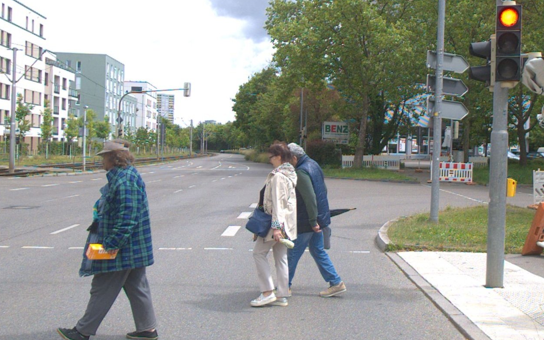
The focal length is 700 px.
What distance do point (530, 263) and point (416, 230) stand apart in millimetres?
2823

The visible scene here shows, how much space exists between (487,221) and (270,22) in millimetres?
31538

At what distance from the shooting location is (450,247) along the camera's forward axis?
35.7ft

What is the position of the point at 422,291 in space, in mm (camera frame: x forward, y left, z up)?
(7772, -1685, -1295)

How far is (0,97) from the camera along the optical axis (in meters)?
80.8

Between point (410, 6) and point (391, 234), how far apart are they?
37.4 metres

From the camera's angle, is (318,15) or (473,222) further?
(318,15)

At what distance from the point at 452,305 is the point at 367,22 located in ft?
118

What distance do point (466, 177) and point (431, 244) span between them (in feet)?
98.4

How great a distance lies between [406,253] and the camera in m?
10.6

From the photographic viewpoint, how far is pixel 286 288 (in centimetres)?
703

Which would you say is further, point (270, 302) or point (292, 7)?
point (292, 7)

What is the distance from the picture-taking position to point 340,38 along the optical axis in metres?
42.5

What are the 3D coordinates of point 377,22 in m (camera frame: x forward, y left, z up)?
(39.95, -6.05, 8.12)

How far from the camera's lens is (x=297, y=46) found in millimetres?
41175

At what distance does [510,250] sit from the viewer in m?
10.8

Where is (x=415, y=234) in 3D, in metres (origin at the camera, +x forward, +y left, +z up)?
(11.89, -2.45, -1.05)

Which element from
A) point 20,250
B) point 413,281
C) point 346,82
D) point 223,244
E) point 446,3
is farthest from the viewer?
point 346,82

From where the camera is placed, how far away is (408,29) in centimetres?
4164

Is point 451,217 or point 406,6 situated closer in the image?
point 451,217

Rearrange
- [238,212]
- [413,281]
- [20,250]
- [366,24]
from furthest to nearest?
[366,24] > [238,212] > [20,250] > [413,281]

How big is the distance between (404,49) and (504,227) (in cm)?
2621

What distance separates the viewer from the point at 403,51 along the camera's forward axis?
38.6 meters
